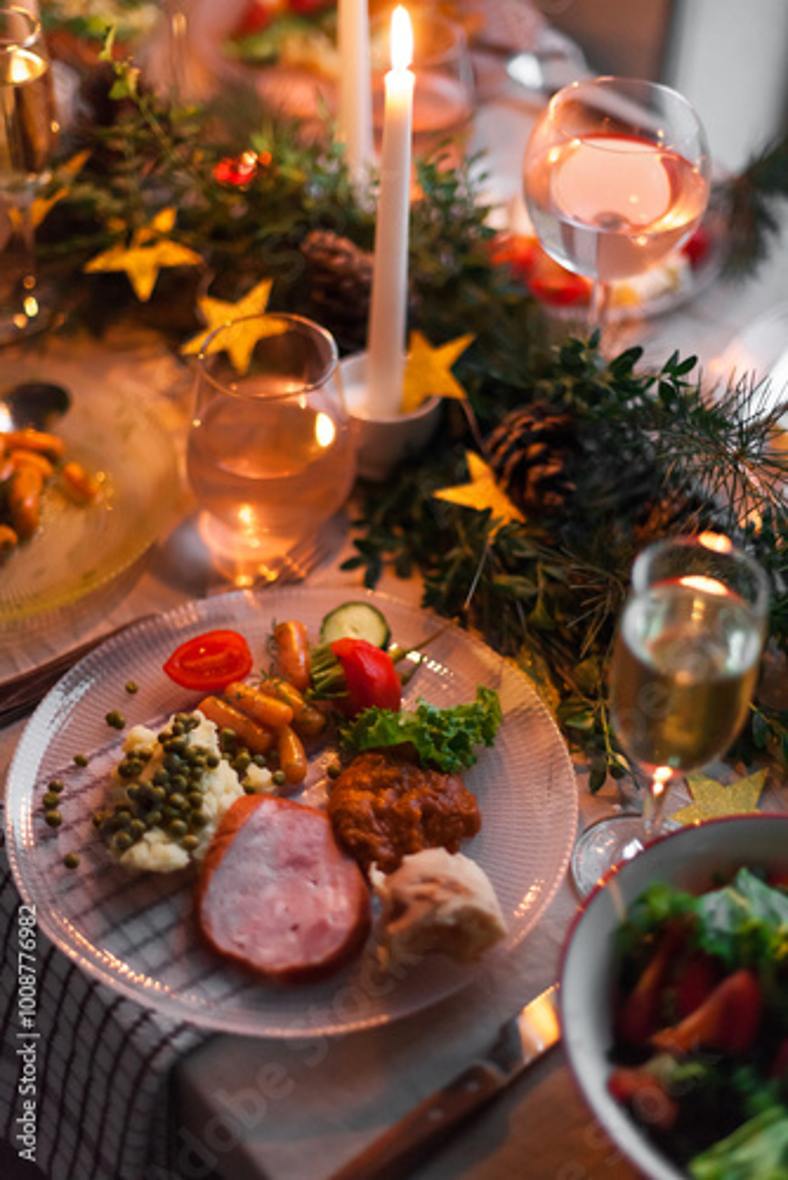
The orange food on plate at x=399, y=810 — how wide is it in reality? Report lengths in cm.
6.7 cm

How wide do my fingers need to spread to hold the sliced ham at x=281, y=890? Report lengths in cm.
8.2 cm

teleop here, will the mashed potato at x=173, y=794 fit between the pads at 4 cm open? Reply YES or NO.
NO

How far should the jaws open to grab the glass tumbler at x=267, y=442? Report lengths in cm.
8.5 cm

